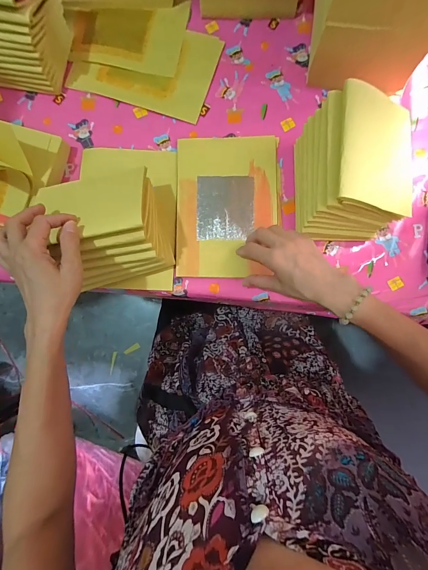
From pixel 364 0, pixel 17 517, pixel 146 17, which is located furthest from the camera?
pixel 146 17

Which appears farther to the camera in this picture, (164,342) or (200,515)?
(164,342)

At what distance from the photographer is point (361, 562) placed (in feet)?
0.52

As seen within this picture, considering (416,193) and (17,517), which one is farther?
(416,193)

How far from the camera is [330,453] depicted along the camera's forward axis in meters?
0.21

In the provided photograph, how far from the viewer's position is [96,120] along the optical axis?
0.48 meters

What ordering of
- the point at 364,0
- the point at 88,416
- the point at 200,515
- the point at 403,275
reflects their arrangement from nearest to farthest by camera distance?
the point at 200,515, the point at 364,0, the point at 403,275, the point at 88,416

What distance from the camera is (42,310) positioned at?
30.7cm

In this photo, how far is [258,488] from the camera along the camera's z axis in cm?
20.8

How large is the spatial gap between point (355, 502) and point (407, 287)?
1.196ft

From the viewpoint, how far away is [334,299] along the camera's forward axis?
0.34 metres

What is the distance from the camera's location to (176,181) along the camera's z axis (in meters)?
0.46

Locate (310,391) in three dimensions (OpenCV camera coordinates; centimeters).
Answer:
(11.8, 13.0, 34.5)

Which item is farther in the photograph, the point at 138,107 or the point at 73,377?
the point at 73,377

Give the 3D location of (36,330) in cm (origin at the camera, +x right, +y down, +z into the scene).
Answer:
(-19.3, 5.0, 30.8)

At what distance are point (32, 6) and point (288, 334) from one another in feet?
2.11

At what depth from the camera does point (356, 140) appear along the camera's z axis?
0.36 meters

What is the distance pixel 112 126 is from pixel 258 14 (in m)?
0.32

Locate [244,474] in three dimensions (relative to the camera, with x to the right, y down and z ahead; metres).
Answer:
(0.023, 0.146, 0.217)

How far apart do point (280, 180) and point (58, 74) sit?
0.41m

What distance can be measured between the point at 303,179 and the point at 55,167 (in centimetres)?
38.6

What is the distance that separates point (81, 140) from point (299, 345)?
514 mm

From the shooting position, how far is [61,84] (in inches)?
18.88
